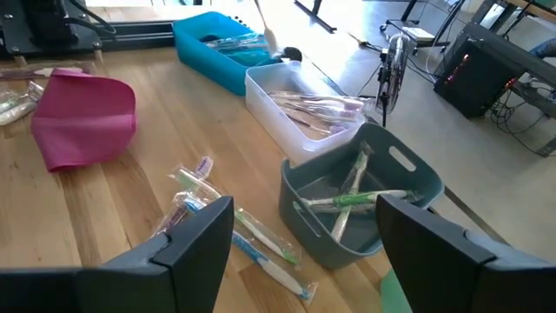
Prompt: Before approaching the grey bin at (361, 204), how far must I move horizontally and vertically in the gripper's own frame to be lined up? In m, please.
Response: 0.094 meters to the right and 0.139 meters down.

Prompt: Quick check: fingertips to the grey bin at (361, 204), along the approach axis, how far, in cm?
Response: 23.7 centimeters.

